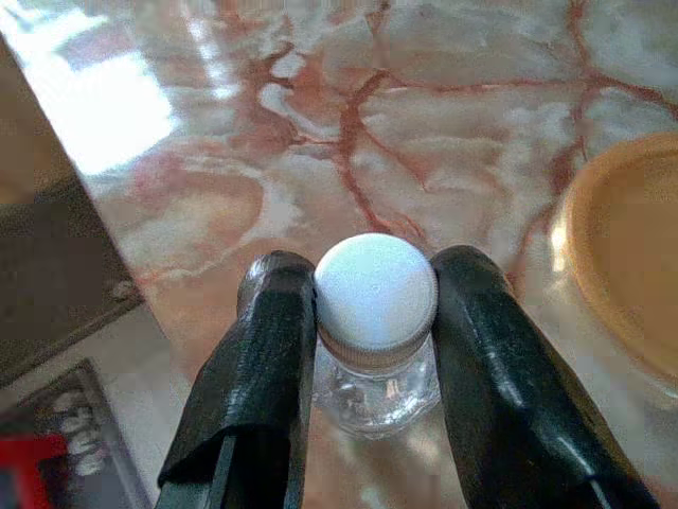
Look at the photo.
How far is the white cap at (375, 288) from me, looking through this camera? 91 mm
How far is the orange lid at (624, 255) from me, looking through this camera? 170 mm
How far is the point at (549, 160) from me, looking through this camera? 257 mm
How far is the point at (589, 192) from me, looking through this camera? 179 mm
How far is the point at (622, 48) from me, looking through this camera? 302 mm
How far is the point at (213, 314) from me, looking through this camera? 219 mm
